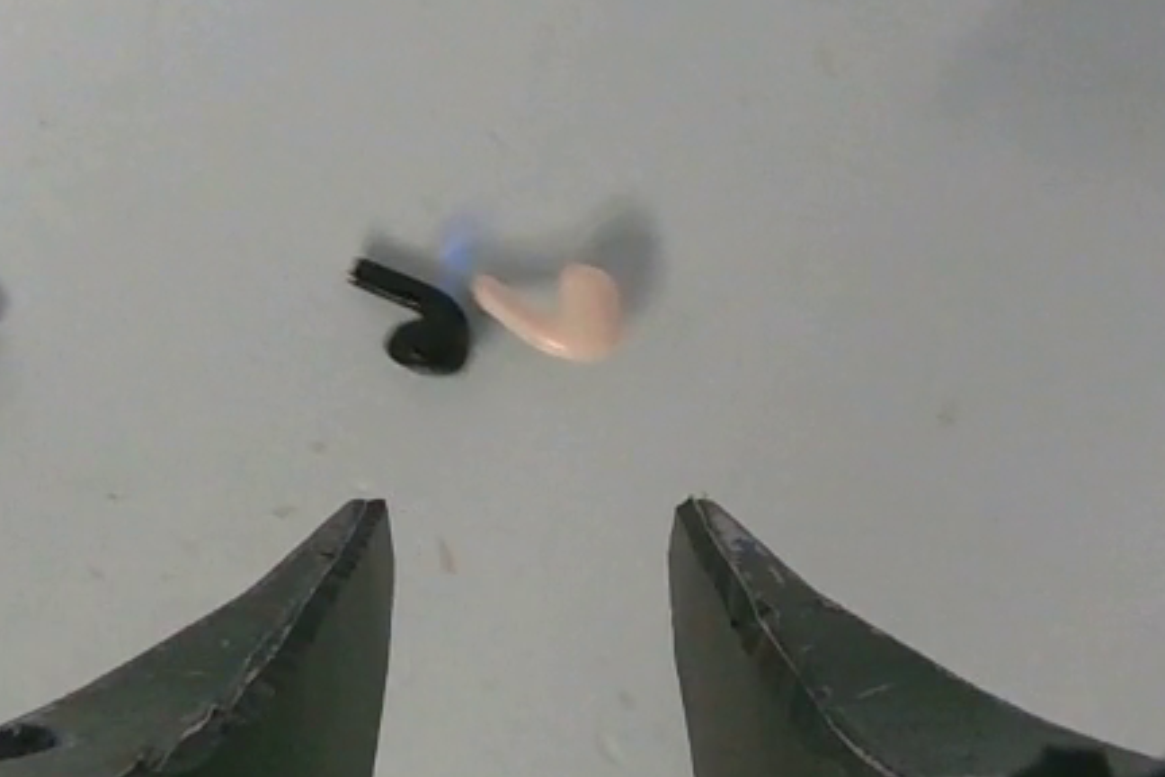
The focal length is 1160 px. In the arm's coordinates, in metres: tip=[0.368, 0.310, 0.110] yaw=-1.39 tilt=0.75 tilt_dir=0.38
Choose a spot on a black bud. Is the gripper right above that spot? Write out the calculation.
Black bud: at (430, 327)
Where the gripper would land: (616, 405)
Error right in the image ~ -0.037 m
Error up in the image ~ 0.016 m
Image right, in the arm's axes = (cos(yaw), sin(yaw)) = (cos(-1.39), sin(-1.39)) = (0.180, -0.984)
Image up, in the arm's axes = (-sin(yaw), cos(yaw)) = (0.984, 0.180)
Move = error right * image right + error up * image up = -0.037 * (0.180, -0.984) + 0.016 * (0.984, 0.180) = (0.009, 0.039) m
Target = tip + move = (0.368, 0.310) + (0.009, 0.039) = (0.377, 0.349) m
Length of the move = sqrt(0.009**2 + 0.039**2) = 0.040 m
Lined up (within 0.02 m)? 0.040 >= 0.02, so no
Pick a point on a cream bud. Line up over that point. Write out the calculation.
Cream bud: at (562, 308)
Where the gripper would land: (616, 405)
Error right in the image ~ -0.011 m
Error up in the image ~ 0.020 m
Image right, in the arm's axes = (cos(yaw), sin(yaw)) = (cos(-1.39), sin(-1.39)) = (0.180, -0.984)
Image up, in the arm's axes = (-sin(yaw), cos(yaw)) = (0.984, 0.180)
Move = error right * image right + error up * image up = -0.011 * (0.180, -0.984) + 0.020 * (0.984, 0.180) = (0.018, 0.014) m
Target = tip + move = (0.368, 0.310) + (0.018, 0.014) = (0.386, 0.324) m
Length of the move = sqrt(0.018**2 + 0.014**2) = 0.023 m
Lined up to begin with (within 0.02 m)? 0.023 >= 0.02, so no
